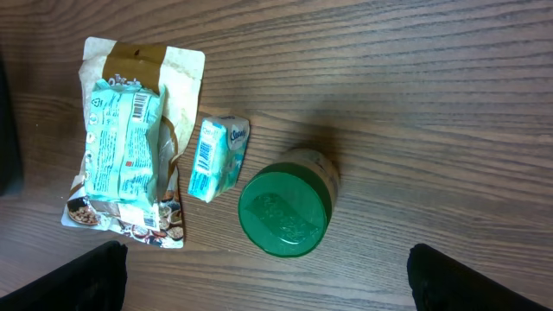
**Question:** If the printed barcode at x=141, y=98 slides left in the image, does the sideways gap between it and the green-lidded jar get smaller?
**Answer:** no

**Question:** Does hugging the left side of the frame give more or less clearance from the printed barcode than hugging the right side?
**Answer:** less

**Question:** In a y-up frame laid over the photo, is the y component of the offset vector from the green-lidded jar toward the printed barcode positive or negative?
**Answer:** positive

**Question:** If someone viewed this photo upside down, would the printed barcode look higher than the green-lidded jar to them?
**Answer:** no

